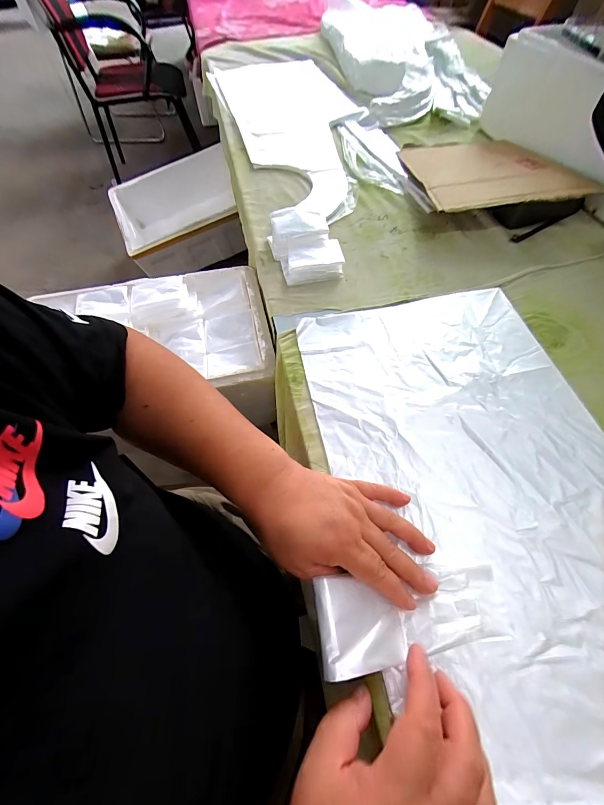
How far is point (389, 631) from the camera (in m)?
0.253
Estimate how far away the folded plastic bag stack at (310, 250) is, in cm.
51.9
